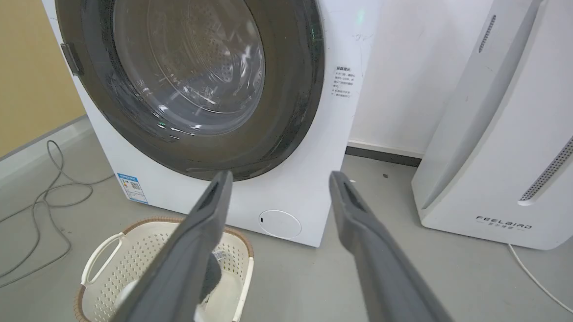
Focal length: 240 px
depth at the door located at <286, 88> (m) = 0.372
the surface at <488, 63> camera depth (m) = 0.526
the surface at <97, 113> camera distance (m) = 0.539
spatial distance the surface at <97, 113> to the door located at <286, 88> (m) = 0.473
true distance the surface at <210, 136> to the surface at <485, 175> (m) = 0.641
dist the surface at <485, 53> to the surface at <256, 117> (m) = 0.539
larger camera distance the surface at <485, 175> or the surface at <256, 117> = surface at <485, 175>
